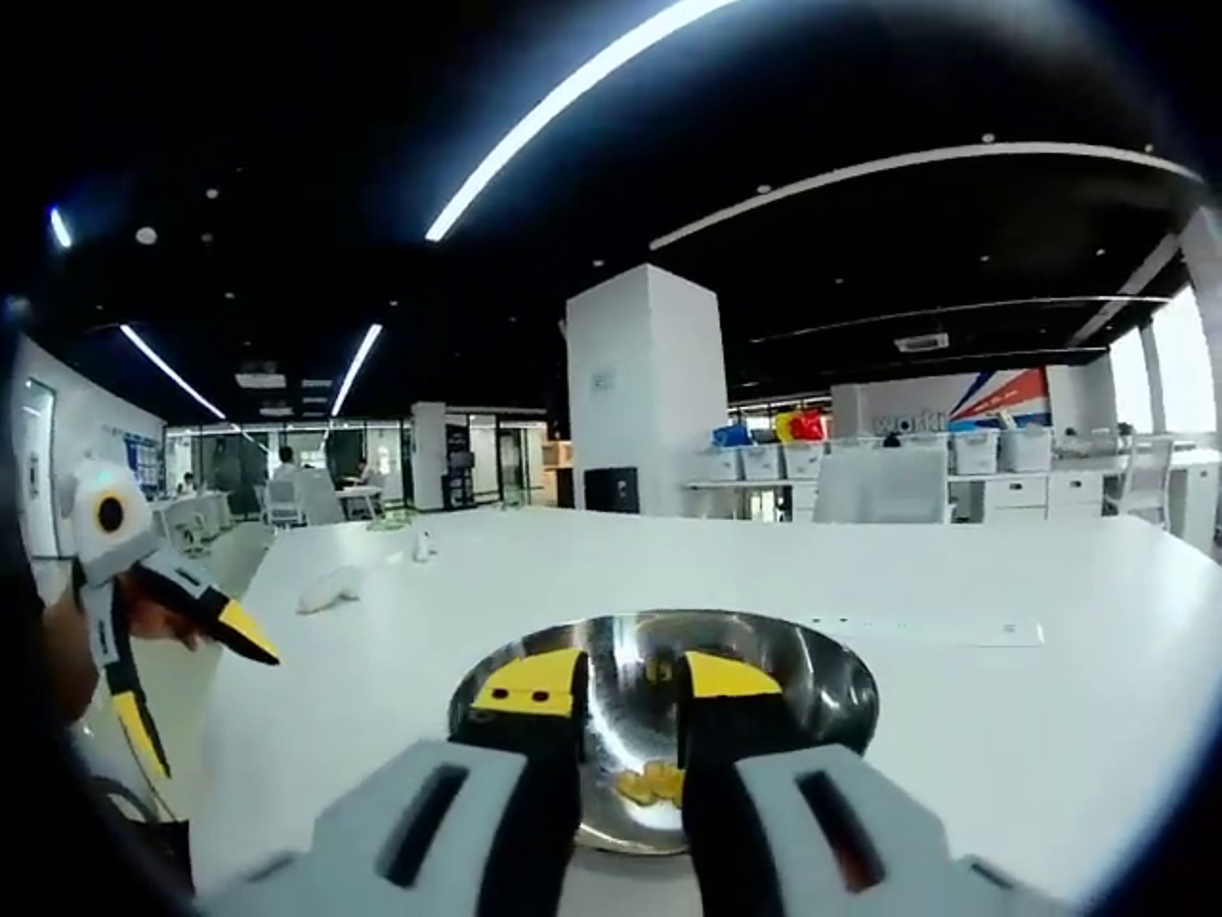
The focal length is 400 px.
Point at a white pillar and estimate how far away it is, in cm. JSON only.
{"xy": [646, 363], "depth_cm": 302.9}
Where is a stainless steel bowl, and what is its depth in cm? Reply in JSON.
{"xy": [829, 686], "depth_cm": 15.1}
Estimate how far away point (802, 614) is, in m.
0.424
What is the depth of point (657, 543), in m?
0.922
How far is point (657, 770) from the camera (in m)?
0.188
